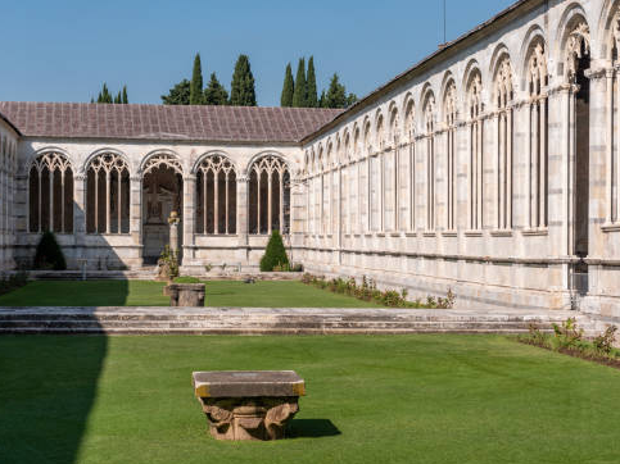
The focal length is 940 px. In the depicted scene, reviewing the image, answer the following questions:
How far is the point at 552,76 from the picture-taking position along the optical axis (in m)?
16.8

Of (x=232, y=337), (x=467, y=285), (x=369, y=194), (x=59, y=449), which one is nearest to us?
(x=59, y=449)

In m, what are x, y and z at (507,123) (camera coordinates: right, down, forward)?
(4.01, -2.20, 19.18)

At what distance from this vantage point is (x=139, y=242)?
4067 centimetres

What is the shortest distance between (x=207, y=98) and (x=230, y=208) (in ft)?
66.9

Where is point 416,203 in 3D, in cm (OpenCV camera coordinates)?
(279, -76, 2470)

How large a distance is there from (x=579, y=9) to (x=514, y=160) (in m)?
3.60

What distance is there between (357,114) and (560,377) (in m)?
21.2

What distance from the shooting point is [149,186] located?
49.9 meters

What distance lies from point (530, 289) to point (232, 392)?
11.2 meters

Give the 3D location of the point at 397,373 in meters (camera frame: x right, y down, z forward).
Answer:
(1.07, 1.74, 11.58)

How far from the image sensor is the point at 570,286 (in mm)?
16529

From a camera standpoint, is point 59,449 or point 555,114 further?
point 555,114

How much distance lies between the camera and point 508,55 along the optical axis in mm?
18883

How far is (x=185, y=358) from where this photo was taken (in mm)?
12792

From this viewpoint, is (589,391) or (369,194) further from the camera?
(369,194)

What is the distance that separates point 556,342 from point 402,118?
13091 mm

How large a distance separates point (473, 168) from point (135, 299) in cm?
909

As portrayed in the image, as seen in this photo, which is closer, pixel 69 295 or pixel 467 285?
pixel 467 285

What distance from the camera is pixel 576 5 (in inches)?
623

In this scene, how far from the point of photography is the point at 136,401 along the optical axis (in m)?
9.43

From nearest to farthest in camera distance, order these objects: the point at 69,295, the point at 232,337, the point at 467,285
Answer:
1. the point at 232,337
2. the point at 467,285
3. the point at 69,295

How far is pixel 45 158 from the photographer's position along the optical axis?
40.1 m
